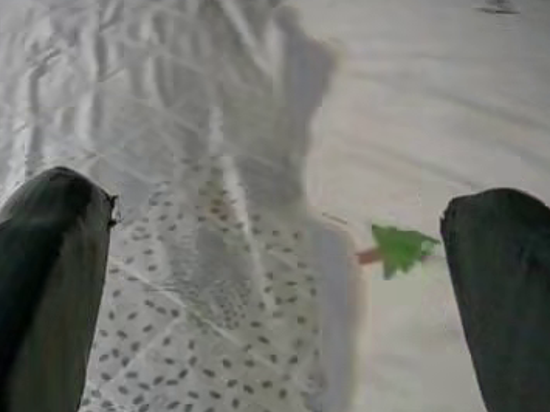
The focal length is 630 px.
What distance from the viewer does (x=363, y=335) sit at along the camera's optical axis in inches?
16.94

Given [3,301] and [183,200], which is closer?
[3,301]

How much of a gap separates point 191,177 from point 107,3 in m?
0.41

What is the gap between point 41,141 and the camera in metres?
0.69

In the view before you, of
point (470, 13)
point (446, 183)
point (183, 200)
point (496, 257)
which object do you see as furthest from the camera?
point (183, 200)

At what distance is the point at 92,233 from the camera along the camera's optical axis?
0.09m

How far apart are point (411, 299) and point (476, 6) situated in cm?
29.2

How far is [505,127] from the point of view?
18.12 inches

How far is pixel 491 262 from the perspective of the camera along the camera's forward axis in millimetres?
92

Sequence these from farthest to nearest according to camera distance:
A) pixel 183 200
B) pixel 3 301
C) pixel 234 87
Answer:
pixel 234 87
pixel 183 200
pixel 3 301

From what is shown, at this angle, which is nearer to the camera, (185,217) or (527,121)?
(527,121)

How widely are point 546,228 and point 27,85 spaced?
0.78 m

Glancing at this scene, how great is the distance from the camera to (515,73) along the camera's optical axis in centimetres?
49.6

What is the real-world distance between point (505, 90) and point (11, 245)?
466 millimetres

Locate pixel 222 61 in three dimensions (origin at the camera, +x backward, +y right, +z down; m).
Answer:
(-0.817, -0.069, -0.188)

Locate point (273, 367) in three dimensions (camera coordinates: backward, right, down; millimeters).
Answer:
(-513, -2, 128)

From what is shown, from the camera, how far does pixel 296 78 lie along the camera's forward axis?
643mm

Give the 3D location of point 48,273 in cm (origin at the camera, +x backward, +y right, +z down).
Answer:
(-7.1, -2.6, 0.8)

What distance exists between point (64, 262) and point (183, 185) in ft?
1.91

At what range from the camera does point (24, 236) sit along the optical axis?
0.07 metres

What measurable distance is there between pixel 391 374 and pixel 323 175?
176 millimetres

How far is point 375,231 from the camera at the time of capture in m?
0.45

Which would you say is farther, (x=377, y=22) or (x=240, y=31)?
(x=240, y=31)
